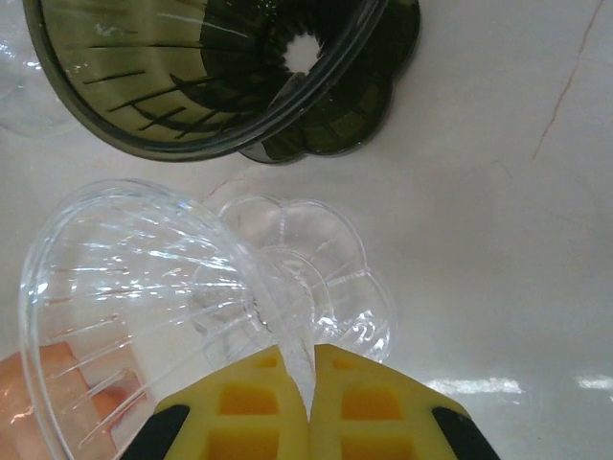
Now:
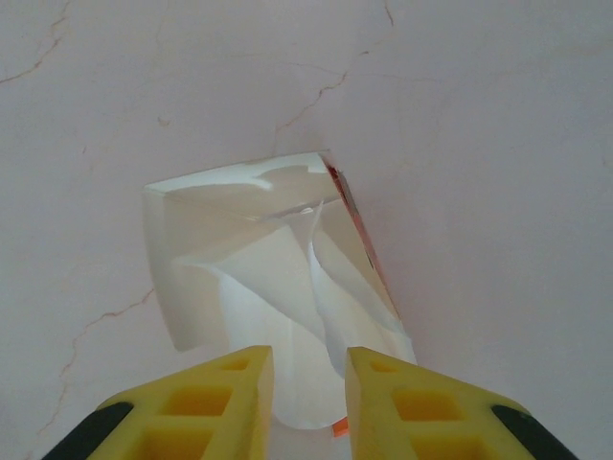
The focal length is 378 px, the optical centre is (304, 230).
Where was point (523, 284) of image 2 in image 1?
out of view
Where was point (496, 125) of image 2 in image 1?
out of view
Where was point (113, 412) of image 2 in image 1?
on the gripper
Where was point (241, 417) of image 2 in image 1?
on the gripper
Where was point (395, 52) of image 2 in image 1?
out of view
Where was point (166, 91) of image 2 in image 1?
out of view
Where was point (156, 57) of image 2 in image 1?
out of view
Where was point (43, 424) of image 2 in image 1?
out of view
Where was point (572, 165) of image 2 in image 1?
out of view
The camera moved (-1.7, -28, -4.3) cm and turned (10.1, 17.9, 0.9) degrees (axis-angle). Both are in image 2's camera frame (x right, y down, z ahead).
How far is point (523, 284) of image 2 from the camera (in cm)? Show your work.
Same point in image 1: out of view, so can't triangulate
Depth by eye ≈ 21.8 cm
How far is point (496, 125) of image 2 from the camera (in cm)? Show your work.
Same point in image 1: out of view, so can't triangulate
Depth by eye ≈ 22.7 cm
